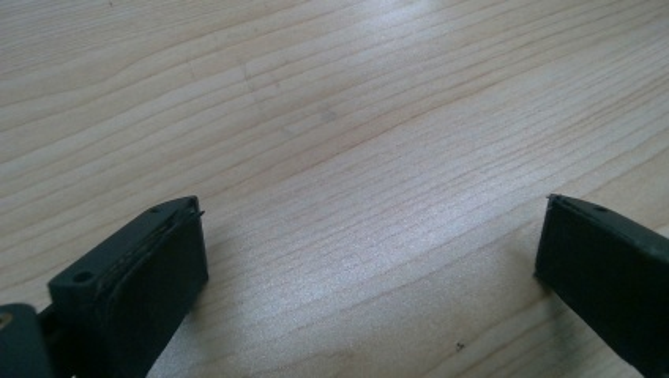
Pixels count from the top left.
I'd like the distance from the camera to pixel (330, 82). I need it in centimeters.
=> 12.8 centimeters
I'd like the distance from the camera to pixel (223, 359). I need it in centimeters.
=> 8.8 centimeters
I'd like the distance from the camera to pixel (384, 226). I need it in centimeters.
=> 10.3 centimeters
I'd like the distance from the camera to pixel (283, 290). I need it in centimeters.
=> 9.5 centimeters
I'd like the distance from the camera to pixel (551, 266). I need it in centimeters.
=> 8.5 centimeters
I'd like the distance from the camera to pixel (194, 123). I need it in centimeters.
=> 12.1 centimeters
